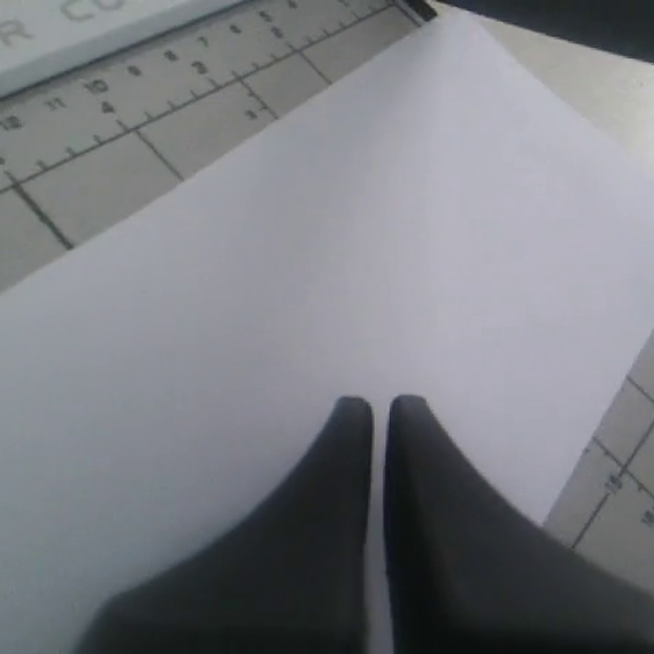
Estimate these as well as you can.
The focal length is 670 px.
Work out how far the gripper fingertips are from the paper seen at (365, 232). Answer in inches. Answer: about 2.6 in
